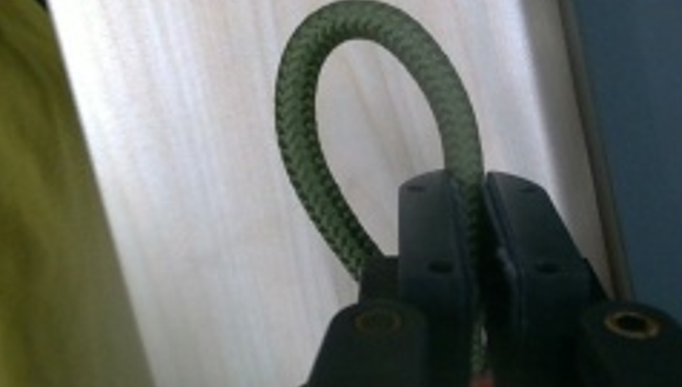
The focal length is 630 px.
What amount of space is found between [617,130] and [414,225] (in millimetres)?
86

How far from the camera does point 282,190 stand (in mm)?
170

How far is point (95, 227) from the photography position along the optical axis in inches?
9.36

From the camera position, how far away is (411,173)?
163 millimetres

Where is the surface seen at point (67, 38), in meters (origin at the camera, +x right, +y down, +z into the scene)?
(-0.074, -0.042, 0.177)

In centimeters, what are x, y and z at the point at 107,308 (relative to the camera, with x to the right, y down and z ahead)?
(-8.5, 4.2, 24.0)

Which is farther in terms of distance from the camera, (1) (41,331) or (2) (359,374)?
(1) (41,331)

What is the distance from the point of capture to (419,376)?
6.2cm

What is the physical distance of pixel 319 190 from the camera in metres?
0.105

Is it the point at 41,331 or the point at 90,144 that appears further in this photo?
the point at 41,331

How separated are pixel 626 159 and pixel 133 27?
0.439 feet

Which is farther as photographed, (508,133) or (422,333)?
(508,133)

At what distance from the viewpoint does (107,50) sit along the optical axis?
0.176 metres

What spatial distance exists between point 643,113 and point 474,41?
0.151 feet

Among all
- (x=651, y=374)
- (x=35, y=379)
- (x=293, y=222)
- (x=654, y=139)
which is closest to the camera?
(x=651, y=374)

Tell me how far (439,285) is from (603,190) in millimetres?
90

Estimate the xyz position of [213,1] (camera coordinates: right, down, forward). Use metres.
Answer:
(-0.033, -0.051, 0.168)

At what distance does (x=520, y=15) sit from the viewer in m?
0.152

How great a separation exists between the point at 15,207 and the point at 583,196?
18.7 centimetres

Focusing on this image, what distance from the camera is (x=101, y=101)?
0.177m

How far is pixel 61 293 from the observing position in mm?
232

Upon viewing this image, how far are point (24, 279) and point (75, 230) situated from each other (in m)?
0.023

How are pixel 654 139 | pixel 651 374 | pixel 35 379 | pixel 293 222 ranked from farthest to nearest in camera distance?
pixel 35 379, pixel 293 222, pixel 654 139, pixel 651 374
